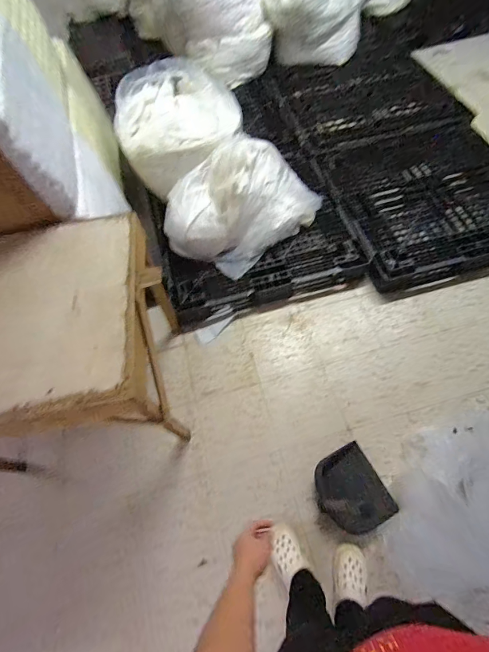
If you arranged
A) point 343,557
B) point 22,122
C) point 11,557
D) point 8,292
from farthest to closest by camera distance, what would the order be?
point 11,557, point 343,557, point 8,292, point 22,122

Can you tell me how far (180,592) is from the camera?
3.684 feet

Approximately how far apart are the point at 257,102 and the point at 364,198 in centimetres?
132.2

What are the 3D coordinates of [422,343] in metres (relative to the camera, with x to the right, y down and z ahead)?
(0.822, 0.081, 1.511)

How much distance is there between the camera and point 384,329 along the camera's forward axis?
60.85 inches

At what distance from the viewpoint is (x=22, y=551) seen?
47.75 inches

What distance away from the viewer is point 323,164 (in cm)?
192.3

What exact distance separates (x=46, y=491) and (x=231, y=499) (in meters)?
0.736

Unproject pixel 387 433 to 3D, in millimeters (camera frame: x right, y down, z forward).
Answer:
(575, 433, 1315)

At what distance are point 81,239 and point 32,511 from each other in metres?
1.067

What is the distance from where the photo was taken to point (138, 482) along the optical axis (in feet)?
4.194

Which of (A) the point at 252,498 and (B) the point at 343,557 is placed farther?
(A) the point at 252,498

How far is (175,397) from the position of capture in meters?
1.456

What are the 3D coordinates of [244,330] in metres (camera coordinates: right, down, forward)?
(-0.001, 0.023, 1.578)

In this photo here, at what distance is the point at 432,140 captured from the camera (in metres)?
2.060

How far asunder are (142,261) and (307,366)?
83.6 cm

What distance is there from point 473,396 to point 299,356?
737mm

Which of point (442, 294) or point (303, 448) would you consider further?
point (442, 294)

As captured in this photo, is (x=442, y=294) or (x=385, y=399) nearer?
(x=385, y=399)

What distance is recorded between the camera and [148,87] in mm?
1685

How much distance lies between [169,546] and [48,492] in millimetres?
530

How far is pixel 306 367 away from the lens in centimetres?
146.8

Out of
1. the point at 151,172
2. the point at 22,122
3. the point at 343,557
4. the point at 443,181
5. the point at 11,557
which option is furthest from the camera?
the point at 443,181
